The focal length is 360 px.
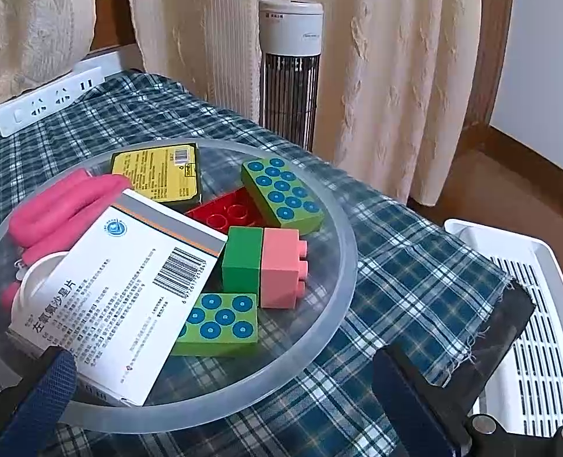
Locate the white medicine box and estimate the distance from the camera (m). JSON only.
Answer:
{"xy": [119, 295], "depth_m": 0.138}

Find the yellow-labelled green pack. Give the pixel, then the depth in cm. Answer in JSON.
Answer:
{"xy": [159, 176], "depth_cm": 22.8}

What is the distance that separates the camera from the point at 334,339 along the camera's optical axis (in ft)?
0.582

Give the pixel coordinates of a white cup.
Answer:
(43,277)

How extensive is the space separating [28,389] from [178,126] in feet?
1.130

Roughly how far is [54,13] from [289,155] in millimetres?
365

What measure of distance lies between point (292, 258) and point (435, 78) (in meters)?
1.235

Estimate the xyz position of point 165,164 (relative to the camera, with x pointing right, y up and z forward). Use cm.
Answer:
(-7.9, 4.5, 23.6)

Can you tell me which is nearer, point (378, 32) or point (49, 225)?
point (49, 225)

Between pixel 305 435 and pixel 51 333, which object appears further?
pixel 305 435

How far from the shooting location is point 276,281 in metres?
0.180

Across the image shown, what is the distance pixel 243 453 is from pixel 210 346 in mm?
53

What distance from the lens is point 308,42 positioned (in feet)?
1.893

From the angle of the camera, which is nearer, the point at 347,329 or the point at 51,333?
the point at 51,333

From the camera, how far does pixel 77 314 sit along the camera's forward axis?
4.86 inches

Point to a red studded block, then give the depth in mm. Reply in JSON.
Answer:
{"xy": [227, 213], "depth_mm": 219}

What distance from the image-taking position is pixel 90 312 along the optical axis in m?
0.127

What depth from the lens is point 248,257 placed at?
0.589 feet

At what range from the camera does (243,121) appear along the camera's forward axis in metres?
0.378

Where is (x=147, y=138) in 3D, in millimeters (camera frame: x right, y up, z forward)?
(-134, 93, 339)

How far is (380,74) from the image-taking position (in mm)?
946
